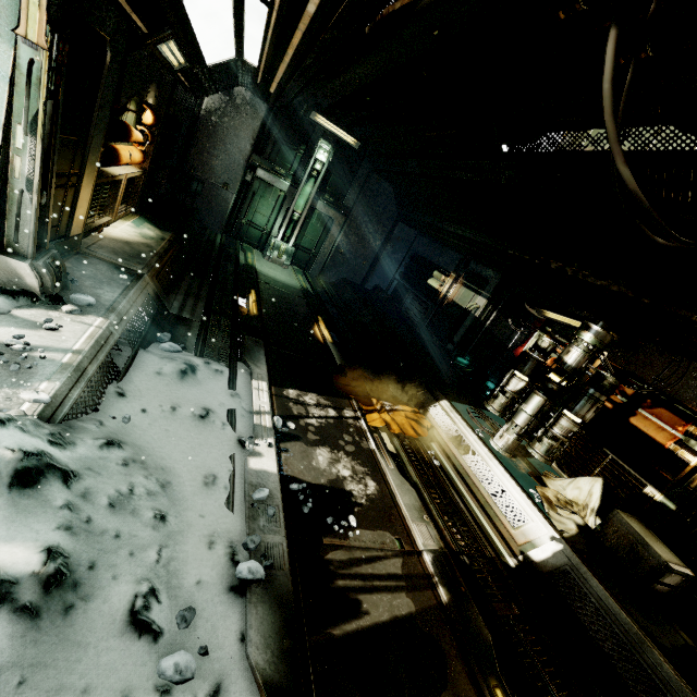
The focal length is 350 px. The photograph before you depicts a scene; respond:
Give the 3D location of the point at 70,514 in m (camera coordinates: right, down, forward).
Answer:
(-1.56, 0.93, 1.95)

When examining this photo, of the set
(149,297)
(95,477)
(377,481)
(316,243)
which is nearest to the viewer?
(95,477)

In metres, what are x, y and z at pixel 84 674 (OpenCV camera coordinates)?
(-1.20, 1.48, 1.58)

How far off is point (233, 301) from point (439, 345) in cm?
593

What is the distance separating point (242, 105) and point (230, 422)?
10.1m

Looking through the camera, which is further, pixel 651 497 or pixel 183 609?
pixel 651 497

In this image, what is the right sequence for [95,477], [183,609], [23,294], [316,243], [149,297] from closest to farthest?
[183,609]
[95,477]
[23,294]
[149,297]
[316,243]

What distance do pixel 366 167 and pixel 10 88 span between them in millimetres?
10505

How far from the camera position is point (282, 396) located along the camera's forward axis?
4.81 m

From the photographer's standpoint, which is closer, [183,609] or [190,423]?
[183,609]

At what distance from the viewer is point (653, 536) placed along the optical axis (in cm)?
441

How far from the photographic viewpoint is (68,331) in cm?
314

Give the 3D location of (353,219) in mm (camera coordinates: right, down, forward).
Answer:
(174, -4583, 12375)

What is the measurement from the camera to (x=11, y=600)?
1522mm

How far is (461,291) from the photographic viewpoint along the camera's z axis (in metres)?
10.1

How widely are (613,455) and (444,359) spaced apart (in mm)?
4467

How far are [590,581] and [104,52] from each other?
298 inches

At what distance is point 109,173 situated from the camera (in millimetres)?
5207

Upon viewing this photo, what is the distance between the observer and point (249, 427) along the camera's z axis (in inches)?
155

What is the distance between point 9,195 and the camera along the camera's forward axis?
2.84 metres

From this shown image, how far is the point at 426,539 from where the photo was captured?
12.1 ft

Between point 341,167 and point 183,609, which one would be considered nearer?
point 183,609

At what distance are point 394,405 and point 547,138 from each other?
447 centimetres
